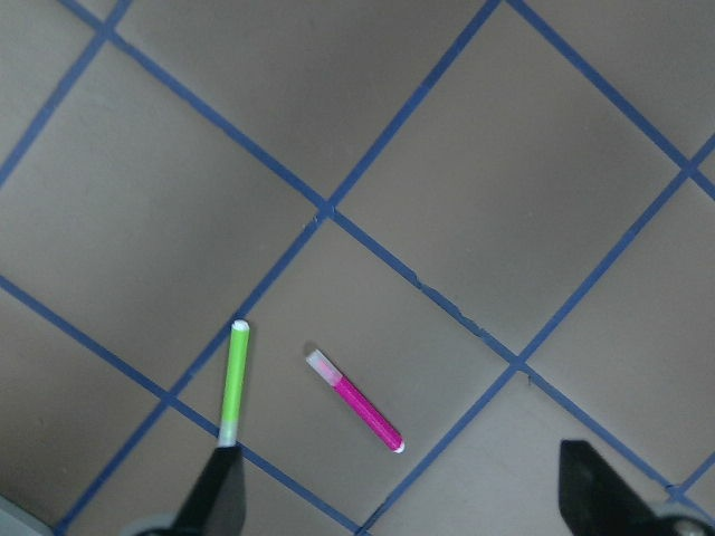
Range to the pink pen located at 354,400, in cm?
49.8
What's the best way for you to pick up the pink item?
I should turn my gripper so the fingers close across its narrow width near the middle, and squeeze gently while staying just clear of the floor.
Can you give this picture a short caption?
Two brightly coloured sticks lie on a grey tiled floor, seen from above.
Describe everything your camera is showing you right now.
I'm looking down at a floor of grey tiles set diagonally, with blue lines between them. A green stick and a pink stick, each with pale ends, are lying on the tiles. Dark, blurry shapes that look like my gripper's fingers show at the bottom left and bottom right, and a pale edge of something is in the bottom left corner.
